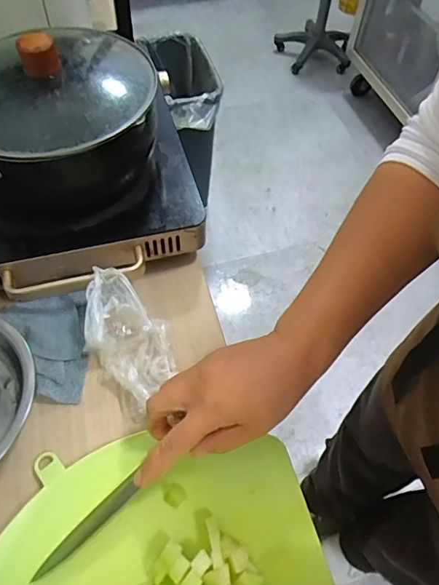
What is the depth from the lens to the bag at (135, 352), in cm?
42.5
